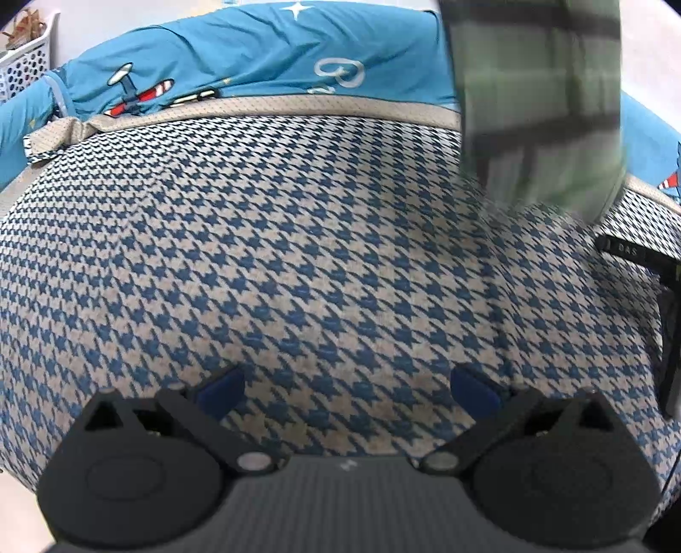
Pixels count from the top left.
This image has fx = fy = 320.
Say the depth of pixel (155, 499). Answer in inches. 1.6
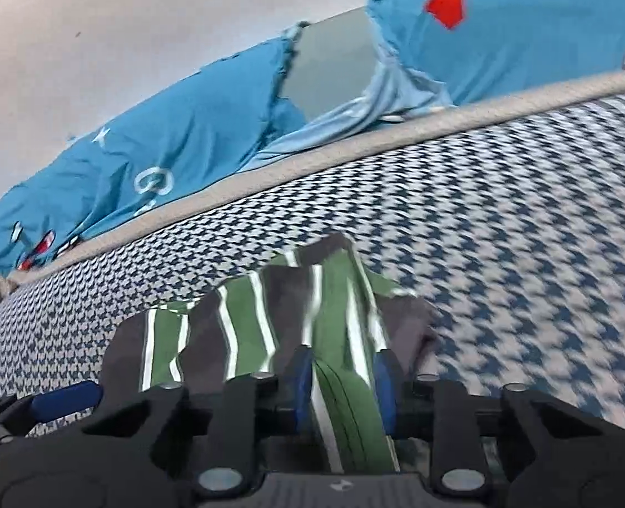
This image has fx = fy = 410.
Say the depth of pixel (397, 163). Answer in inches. 16.9
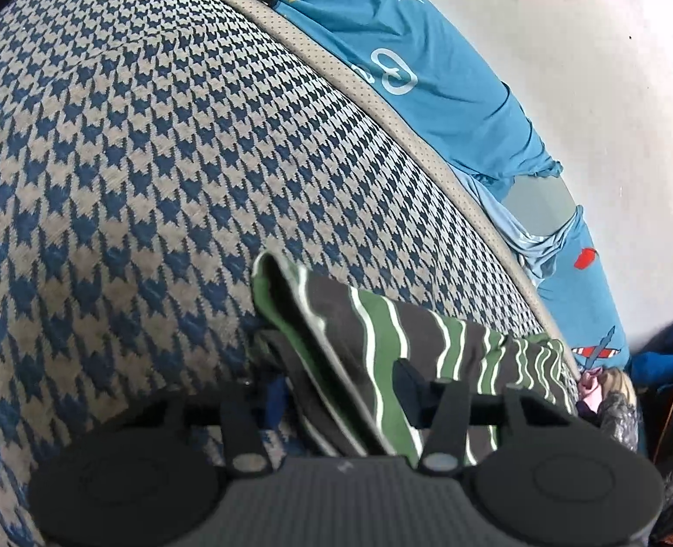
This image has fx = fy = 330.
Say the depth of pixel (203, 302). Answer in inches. 5.9
